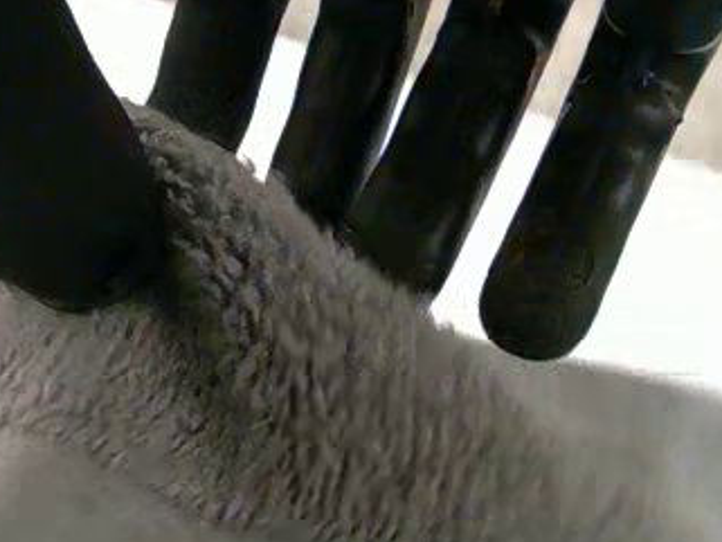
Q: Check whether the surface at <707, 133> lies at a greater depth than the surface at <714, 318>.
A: yep
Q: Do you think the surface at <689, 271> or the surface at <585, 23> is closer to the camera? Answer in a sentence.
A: Between the surface at <585, 23> and the surface at <689, 271>, the nearer to the camera turns out to be the surface at <689, 271>.
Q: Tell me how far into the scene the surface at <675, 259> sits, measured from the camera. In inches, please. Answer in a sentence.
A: The distance from the camera to the surface at <675, 259> is 14.8 inches.
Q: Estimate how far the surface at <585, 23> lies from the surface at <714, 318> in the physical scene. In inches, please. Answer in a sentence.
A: The surface at <714, 318> and the surface at <585, 23> are 10.9 inches apart.
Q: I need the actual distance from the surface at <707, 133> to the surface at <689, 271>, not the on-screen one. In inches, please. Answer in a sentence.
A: A straight line from the surface at <707, 133> to the surface at <689, 271> would be 8.5 inches long.
